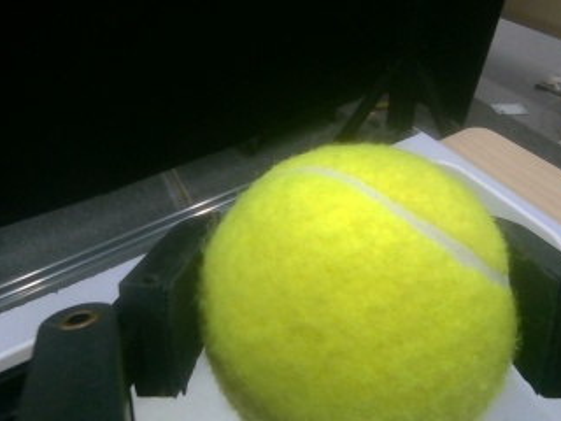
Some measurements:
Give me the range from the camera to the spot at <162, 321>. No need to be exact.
Roughly 7 centimeters from the viewpoint.
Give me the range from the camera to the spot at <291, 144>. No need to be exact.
Roughly 149 centimeters from the viewpoint.
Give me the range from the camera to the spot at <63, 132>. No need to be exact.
Roughly 101 centimeters from the viewpoint.
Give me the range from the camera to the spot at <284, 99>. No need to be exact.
Roughly 127 centimeters from the viewpoint.
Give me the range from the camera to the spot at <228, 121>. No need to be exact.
Roughly 123 centimeters from the viewpoint.
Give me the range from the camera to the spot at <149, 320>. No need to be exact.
Roughly 7 centimeters from the viewpoint.
